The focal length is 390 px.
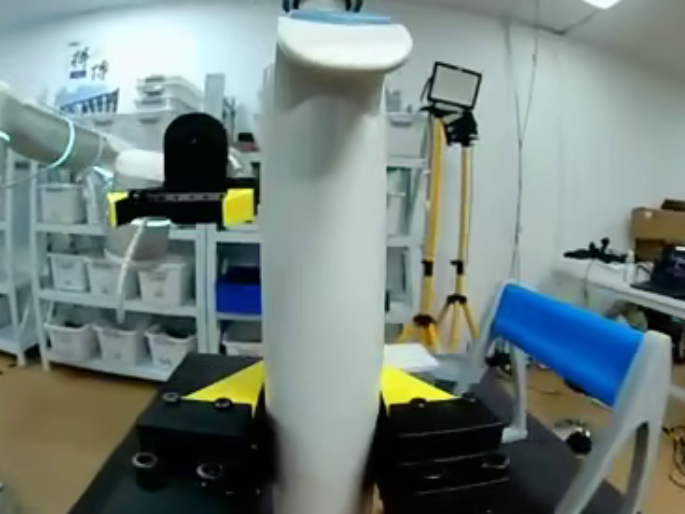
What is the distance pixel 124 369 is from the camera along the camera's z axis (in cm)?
203.0

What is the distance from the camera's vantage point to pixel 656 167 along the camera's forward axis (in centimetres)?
274.6

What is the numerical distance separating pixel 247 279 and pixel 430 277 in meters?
1.104

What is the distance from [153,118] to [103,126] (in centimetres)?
34.2

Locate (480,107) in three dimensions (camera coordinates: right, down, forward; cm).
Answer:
(99.3, -103.9, 253.3)

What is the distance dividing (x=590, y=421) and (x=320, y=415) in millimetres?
2392

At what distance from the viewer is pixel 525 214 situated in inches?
104.87

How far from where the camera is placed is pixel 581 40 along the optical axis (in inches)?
100.30

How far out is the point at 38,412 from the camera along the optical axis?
1512 mm

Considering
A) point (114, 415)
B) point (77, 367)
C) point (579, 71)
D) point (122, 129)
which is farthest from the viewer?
point (579, 71)

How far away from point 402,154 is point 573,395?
6.093 feet

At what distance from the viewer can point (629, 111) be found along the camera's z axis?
8.719ft

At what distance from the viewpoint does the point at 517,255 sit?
2676 millimetres

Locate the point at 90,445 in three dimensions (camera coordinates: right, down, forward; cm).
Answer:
(-114.5, 91.1, 140.4)

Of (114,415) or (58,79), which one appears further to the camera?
(58,79)

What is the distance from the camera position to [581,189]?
2690 millimetres

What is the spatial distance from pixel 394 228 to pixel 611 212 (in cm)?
210.2

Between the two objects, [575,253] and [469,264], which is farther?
[469,264]

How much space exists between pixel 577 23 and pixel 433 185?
2.074 metres

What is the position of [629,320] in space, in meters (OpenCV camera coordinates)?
(2.254, 0.550, 2.465)

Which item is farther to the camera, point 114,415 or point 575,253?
point 575,253

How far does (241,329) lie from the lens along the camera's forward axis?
235.1 cm

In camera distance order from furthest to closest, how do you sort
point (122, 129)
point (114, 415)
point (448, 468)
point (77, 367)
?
point (77, 367), point (122, 129), point (114, 415), point (448, 468)
